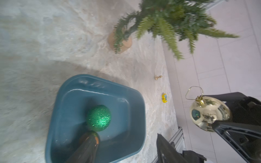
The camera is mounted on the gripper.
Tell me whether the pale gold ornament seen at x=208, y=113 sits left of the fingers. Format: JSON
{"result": false}
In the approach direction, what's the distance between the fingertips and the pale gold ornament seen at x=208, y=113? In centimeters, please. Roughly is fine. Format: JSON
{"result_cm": 6}
